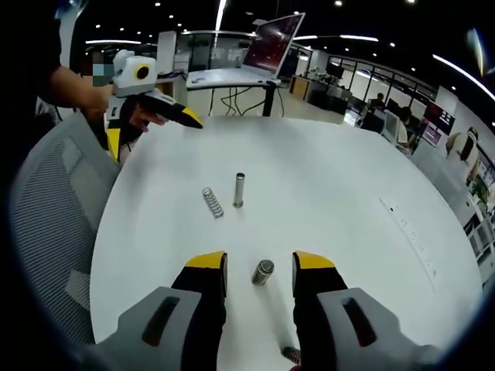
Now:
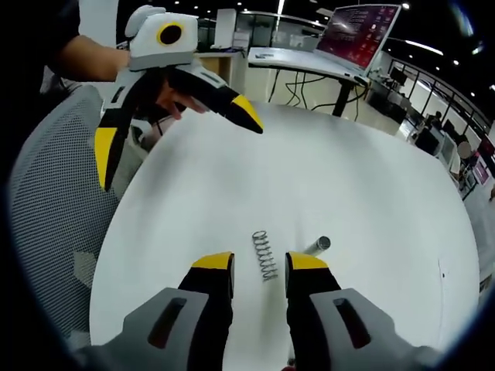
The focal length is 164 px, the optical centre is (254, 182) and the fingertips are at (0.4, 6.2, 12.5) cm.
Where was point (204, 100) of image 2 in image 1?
[165, 114]
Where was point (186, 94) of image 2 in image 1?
[152, 112]
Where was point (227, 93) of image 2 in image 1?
[178, 108]
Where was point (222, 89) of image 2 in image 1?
[175, 105]
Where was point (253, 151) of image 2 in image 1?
[205, 156]
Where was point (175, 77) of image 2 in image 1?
[144, 101]
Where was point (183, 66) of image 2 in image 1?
[149, 93]
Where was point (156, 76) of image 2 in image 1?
[131, 100]
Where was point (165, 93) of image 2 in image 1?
[136, 113]
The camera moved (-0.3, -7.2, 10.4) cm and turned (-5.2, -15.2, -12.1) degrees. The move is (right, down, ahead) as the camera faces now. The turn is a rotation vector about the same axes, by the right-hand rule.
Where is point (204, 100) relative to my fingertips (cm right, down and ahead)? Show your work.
Match in image 1: (165, 114)
Lens distortion: too large to triangulate
Estimated depth ≈ 16.2 cm
Right of the camera ≈ -5.6 cm
Down from the camera ≈ -9.1 cm
From the fingertips = (right, down, depth) - fingertips = (-5.6, -9.1, 16.2) - (0.4, 6.2, 12.5) = (-6.0, -15.3, 3.7) cm
Would closing now pinch that exact spot? no
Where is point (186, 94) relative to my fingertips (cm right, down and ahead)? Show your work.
Match in image 1: (152, 112)
Lens distortion: too large to triangulate
Estimated depth ≈ 18.3 cm
Right of the camera ≈ -9.1 cm
Down from the camera ≈ -11.7 cm
From the fingertips = (right, down, depth) - fingertips = (-9.1, -11.7, 18.3) - (0.4, 6.2, 12.5) = (-9.5, -17.9, 5.8) cm
Would closing now pinch that exact spot? no
